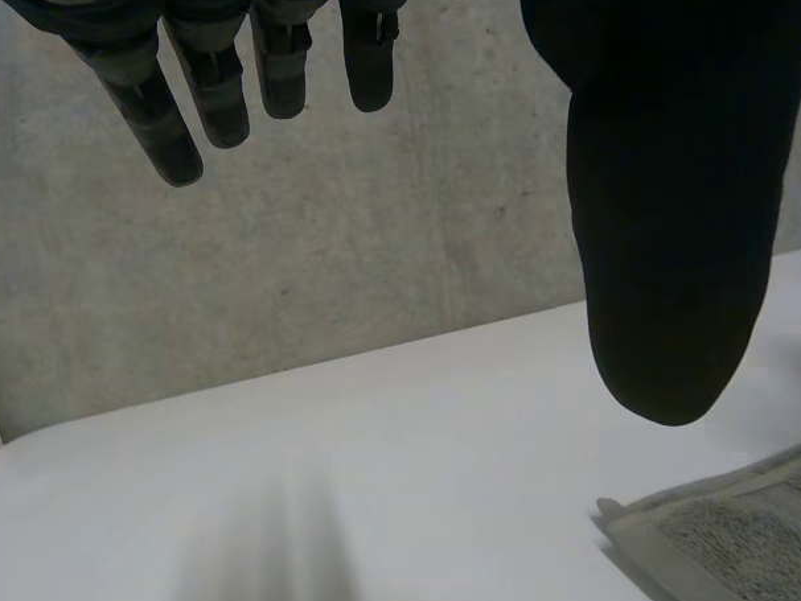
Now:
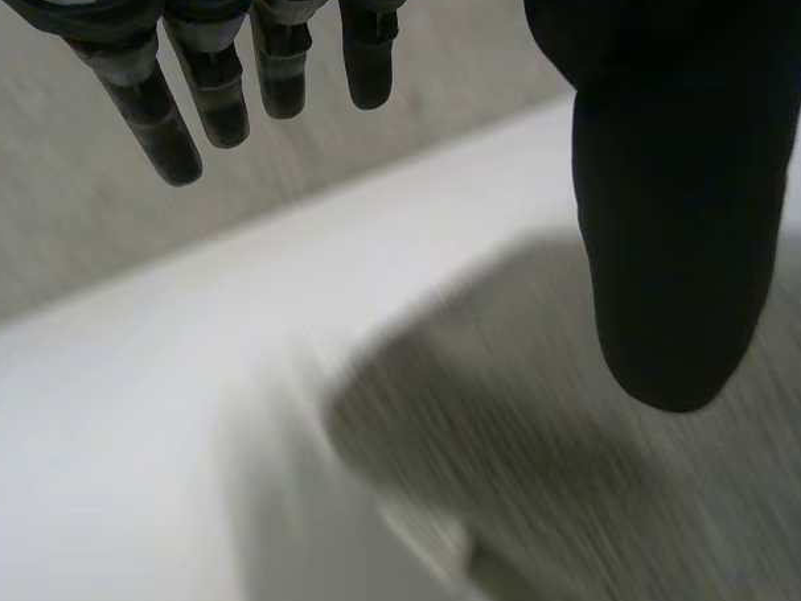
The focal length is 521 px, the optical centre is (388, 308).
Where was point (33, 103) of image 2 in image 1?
[252, 209]
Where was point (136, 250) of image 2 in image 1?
[299, 350]
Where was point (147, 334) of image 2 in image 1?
[322, 436]
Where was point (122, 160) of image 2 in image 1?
[309, 267]
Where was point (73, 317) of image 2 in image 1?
[237, 404]
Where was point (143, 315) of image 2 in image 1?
[312, 414]
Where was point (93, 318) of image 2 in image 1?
[259, 409]
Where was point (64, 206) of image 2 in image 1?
[249, 300]
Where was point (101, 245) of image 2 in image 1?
[270, 339]
